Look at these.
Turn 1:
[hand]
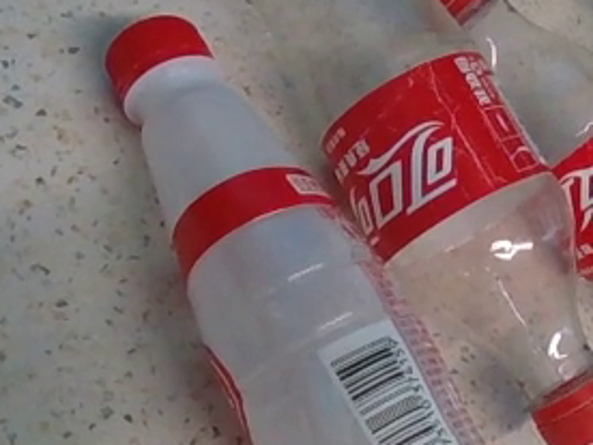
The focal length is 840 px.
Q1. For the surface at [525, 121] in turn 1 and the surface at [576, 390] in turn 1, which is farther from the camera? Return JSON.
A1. {"value": "surface at [525, 121] in turn 1"}

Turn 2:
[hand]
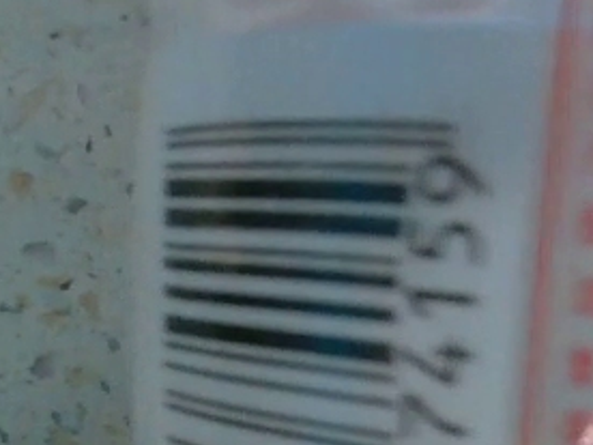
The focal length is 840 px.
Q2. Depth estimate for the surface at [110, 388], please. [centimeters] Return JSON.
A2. {"value_cm": 9.3}

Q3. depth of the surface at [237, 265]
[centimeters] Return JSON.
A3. {"value_cm": 6.0}

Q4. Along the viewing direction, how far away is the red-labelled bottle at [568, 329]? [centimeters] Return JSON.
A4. {"value_cm": 5.1}

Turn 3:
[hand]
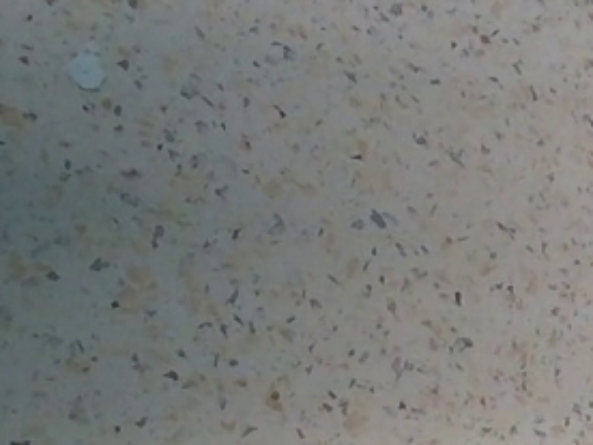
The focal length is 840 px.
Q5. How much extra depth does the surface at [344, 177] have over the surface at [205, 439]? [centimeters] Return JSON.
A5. {"value_cm": 2.9}

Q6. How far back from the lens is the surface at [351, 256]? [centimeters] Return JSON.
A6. {"value_cm": 20.1}

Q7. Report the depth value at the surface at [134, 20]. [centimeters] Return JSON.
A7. {"value_cm": 19.2}

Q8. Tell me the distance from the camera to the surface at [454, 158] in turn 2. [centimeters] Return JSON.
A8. {"value_cm": 5.4}

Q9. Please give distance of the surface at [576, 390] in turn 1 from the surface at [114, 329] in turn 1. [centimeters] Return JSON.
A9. {"value_cm": 13.6}

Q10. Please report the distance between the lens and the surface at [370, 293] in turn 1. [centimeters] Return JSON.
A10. {"value_cm": 21.3}

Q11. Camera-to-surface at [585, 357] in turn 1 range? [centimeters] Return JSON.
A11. {"value_cm": 25.3}

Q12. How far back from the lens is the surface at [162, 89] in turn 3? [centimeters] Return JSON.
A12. {"value_cm": 19.1}

